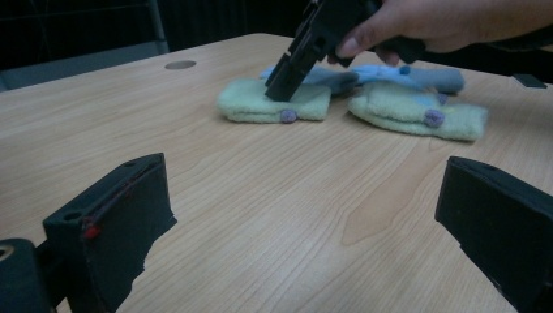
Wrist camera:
Give the depth of the fuzzy light green sock at pixel [398, 107] relative to the camera. Give it in cm.
25.1 cm
What does the fuzzy light green sock at pixel [398, 107] measure lengthwise in cm?
11.0 cm
